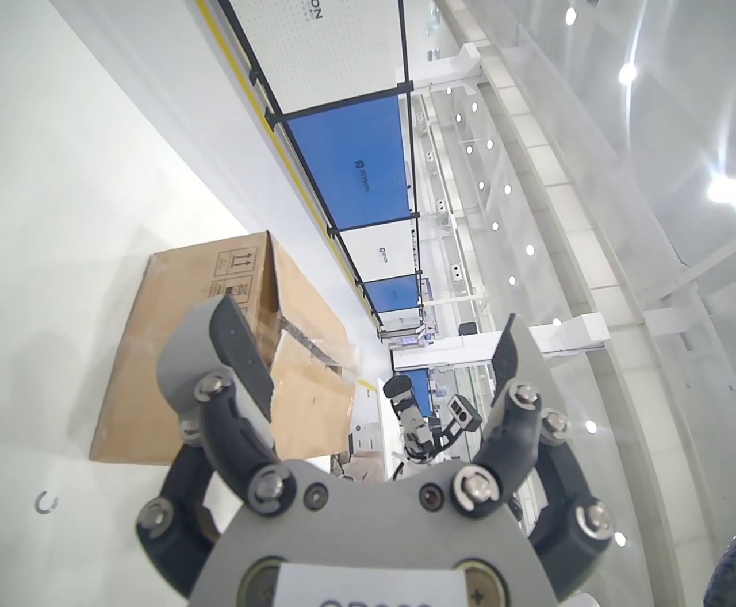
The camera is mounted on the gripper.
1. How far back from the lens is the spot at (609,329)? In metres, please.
4.19 m
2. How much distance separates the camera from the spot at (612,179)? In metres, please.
4.19 m
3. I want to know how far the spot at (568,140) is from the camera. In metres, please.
4.85 m
